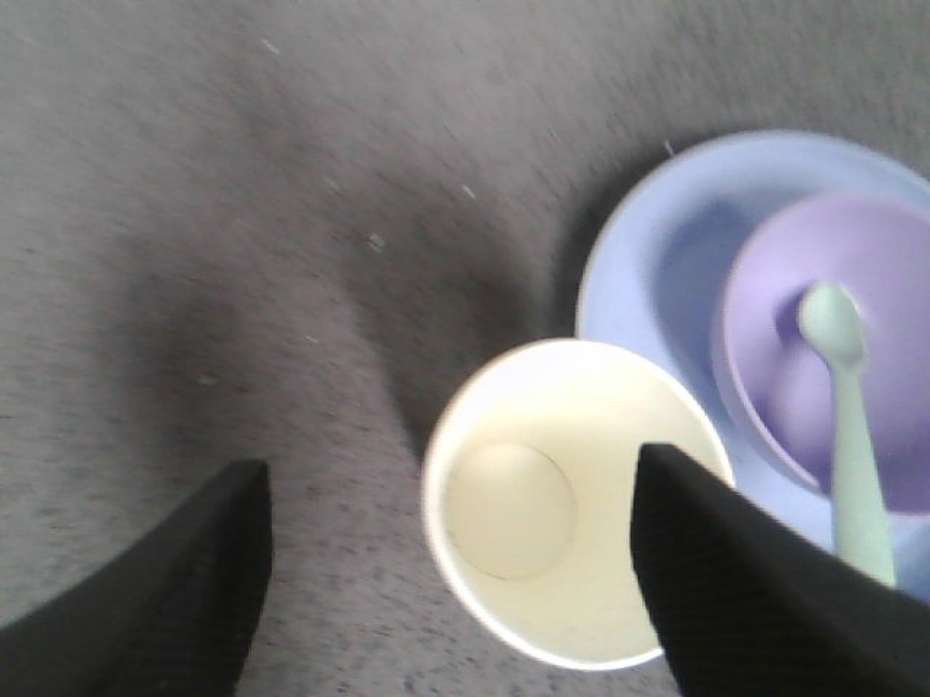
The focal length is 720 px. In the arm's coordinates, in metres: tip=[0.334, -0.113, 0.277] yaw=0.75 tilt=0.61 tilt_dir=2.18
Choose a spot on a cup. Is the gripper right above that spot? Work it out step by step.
Cup: at (577, 501)
Spot straight below the gripper: (394, 490)
Gap right in the image ≈ 0.079 m
Gap up in the image ≈ -0.004 m
Image right, in the arm's axes = (cos(yaw), sin(yaw)) = (cos(0.75), sin(0.75)) = (0.732, 0.682)
Image up, in the arm's axes = (-sin(yaw), cos(yaw)) = (-0.682, 0.732)
Move = gap right · image right + gap up · image up = 0.079 · (0.732, 0.682) + (-0.004) · (-0.682, 0.732) = (0.061, 0.051) m
Goal = tip + move = (0.334, -0.113) + (0.061, 0.051) = (0.395, -0.062) m
Distance to move = √(0.061² + 0.051²) = 0.080 m
Lined up (within 0.02 m)? 0.080 ≥ 0.02, so no
